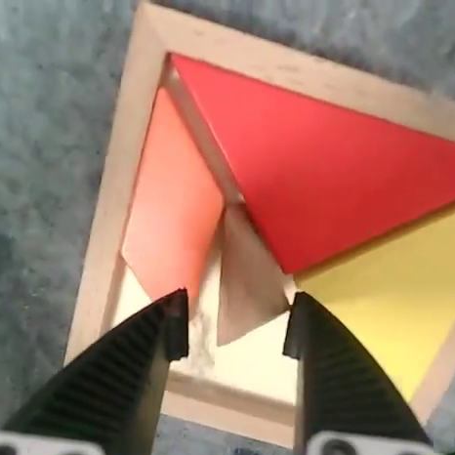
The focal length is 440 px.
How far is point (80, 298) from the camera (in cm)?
14.7
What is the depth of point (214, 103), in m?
0.115
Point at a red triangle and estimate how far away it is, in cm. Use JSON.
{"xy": [330, 176], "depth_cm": 12.0}
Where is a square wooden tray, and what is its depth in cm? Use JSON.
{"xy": [163, 31], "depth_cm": 11.1}
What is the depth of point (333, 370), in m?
0.095
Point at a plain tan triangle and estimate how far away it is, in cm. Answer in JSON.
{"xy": [246, 310], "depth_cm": 12.0}
